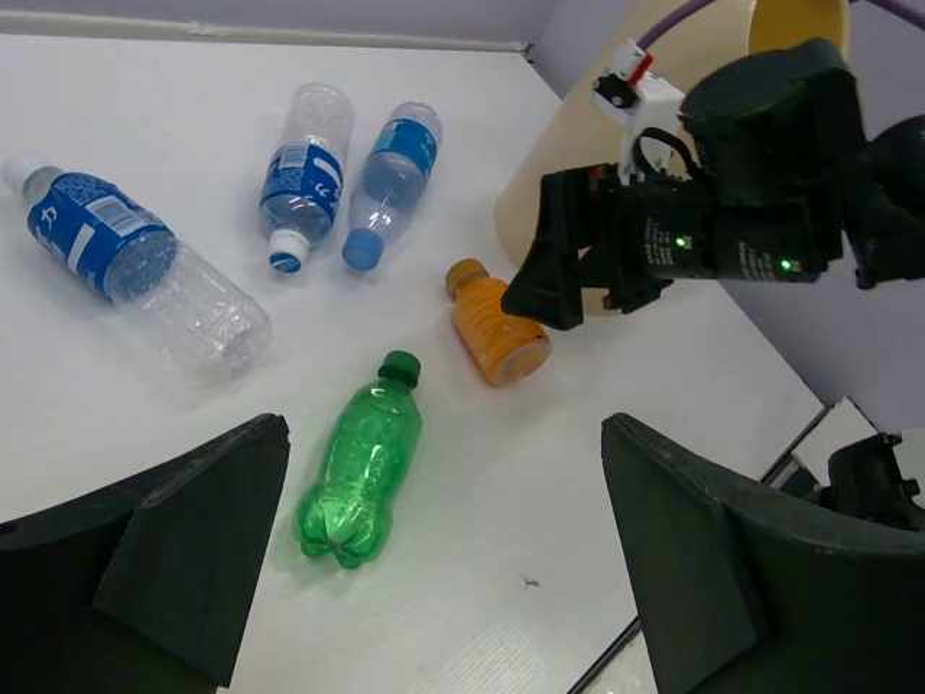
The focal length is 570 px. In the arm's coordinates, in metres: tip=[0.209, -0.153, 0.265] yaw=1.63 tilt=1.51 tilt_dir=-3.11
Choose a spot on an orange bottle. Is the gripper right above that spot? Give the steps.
Orange bottle: pixel (509, 347)
Where the gripper would land: (281, 609)
Gap right in the picture ≈ 0.139 m
Gap up in the picture ≈ 0.201 m
Picture right, in the arm's axes = (cos(yaw), sin(yaw)) = (cos(1.63), sin(1.63)) = (-0.059, 0.998)
Picture up, in the arm's axes = (-sin(yaw), cos(yaw)) = (-0.998, -0.059)
Move = gap right · picture right + gap up · picture up = 0.139 · (-0.059, 0.998) + 0.201 · (-0.998, -0.059) = (-0.209, 0.127) m
New position = tip + move = (0.209, -0.153) + (-0.209, 0.127) = (0.000, -0.026) m
Distance to move = √((-0.209)² + 0.127²) = 0.245 m
Lined up (within 0.02 m)? 0.245 ≥ 0.02, so no
